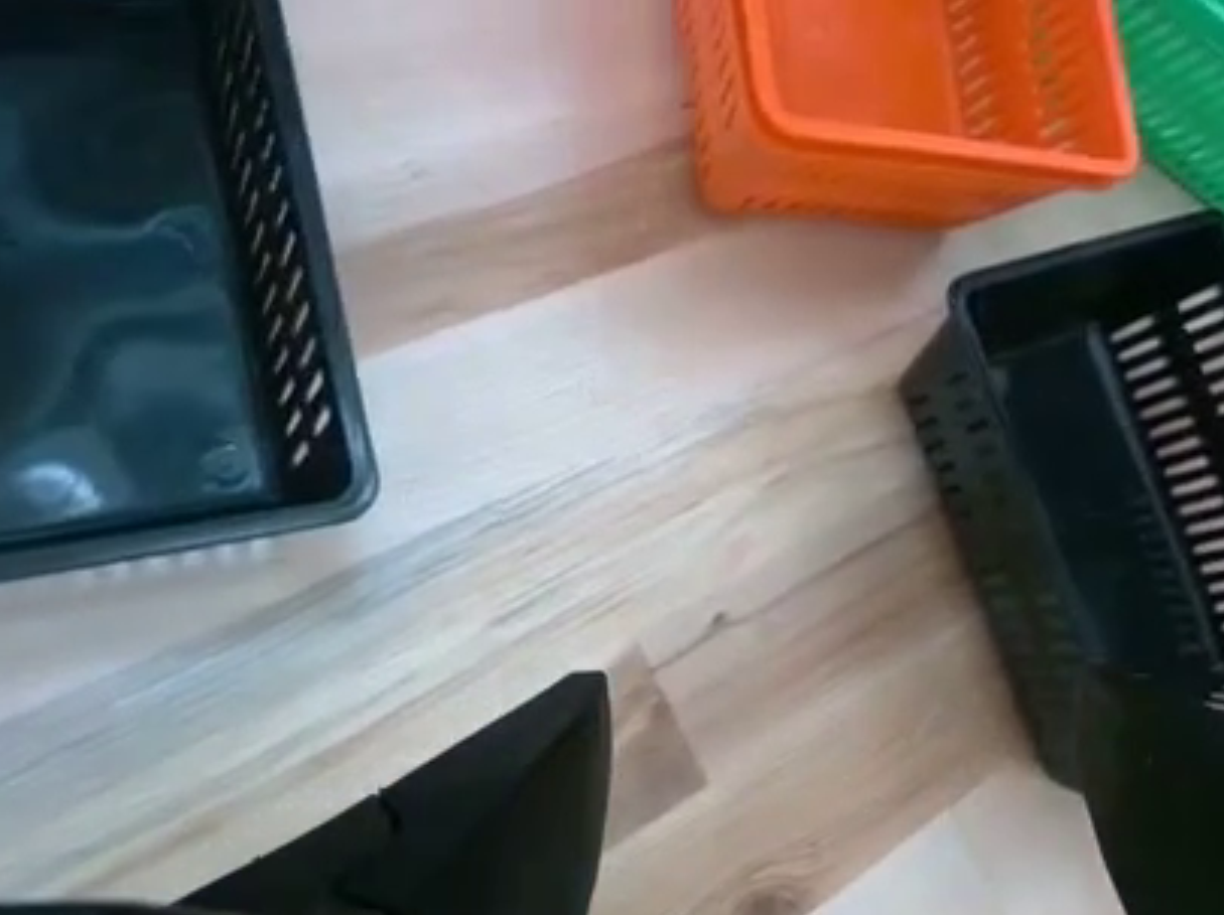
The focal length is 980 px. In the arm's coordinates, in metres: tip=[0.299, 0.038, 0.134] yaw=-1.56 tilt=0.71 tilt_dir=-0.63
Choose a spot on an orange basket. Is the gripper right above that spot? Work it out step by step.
Orange basket: pixel (1001, 107)
Going straight down, the gripper lands at: (526, 729)
Offset right in the image: about 0.134 m
Offset up in the image: about 0.191 m
Image right, in the arm's axes = (cos(yaw), sin(yaw)) = (cos(-1.56), sin(-1.56)) = (0.011, -1.000)
Image up, in the arm's axes = (-sin(yaw), cos(yaw)) = (1.000, 0.011)
Move = offset right * image right + offset up * image up = 0.134 * (0.011, -1.000) + 0.191 * (1.000, 0.011) = (0.192, -0.132) m
Goal = tip + move = (0.299, 0.038) + (0.192, -0.132) = (0.491, -0.094) m
Distance to move = sqrt(0.192^2 + (-0.132)^2) = 0.233 m
Lined up (within 0.02 m)? 0.233 >= 0.02, so no
